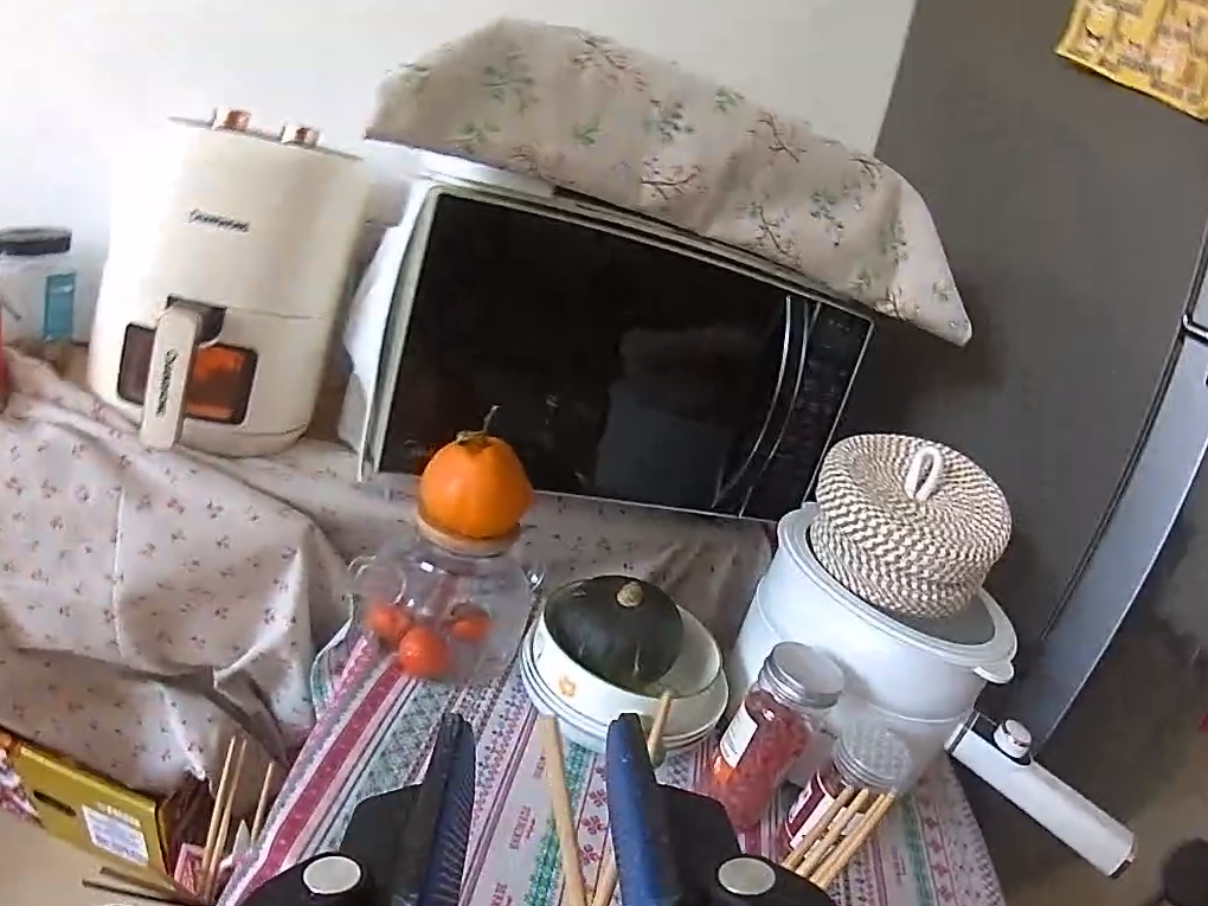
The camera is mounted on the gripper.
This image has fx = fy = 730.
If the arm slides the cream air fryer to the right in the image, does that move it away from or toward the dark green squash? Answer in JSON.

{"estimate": "toward"}

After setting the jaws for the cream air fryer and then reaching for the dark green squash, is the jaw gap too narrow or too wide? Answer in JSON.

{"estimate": "too wide"}

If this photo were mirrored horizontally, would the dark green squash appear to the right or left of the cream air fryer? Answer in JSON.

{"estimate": "left"}

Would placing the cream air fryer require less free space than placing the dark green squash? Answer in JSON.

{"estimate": "no"}

